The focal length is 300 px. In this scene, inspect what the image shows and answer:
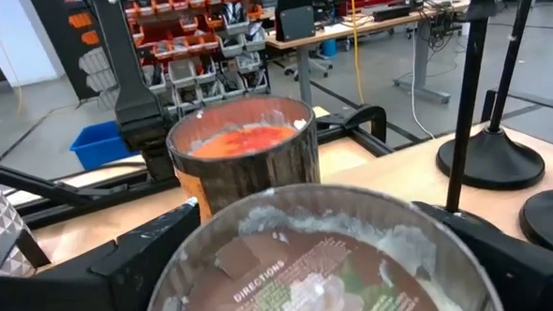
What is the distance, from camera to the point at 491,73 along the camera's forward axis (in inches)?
114.36

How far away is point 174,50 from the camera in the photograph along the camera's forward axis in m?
2.038

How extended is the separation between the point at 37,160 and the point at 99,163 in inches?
42.91

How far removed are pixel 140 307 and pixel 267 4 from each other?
98.80 inches

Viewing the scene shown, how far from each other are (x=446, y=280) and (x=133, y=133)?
0.487m

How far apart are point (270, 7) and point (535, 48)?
3.108 m

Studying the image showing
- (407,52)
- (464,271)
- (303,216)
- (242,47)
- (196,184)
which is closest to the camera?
(464,271)

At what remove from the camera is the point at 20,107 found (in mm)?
4209

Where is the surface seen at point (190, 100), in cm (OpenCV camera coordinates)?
(-62.0, -39.4, 218.3)

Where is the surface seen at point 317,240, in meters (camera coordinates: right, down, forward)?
(0.012, 0.025, 0.088)

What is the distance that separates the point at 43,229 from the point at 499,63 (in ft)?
12.651

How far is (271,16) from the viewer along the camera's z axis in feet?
7.503

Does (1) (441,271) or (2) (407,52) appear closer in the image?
(1) (441,271)

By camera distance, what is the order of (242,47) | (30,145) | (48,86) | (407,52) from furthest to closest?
1. (48,86)
2. (407,52)
3. (30,145)
4. (242,47)

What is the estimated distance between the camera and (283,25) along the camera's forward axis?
205.4 centimetres

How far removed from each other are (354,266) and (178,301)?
4.7 cm

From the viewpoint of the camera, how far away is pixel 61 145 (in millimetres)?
2823

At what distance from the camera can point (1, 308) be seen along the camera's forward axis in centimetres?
3.7

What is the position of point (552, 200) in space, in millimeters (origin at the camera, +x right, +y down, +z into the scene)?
(161, 27, 176)

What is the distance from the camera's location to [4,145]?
303.3cm

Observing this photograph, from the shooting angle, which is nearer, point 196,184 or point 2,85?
point 196,184

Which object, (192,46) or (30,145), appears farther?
(30,145)

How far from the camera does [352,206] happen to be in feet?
0.294
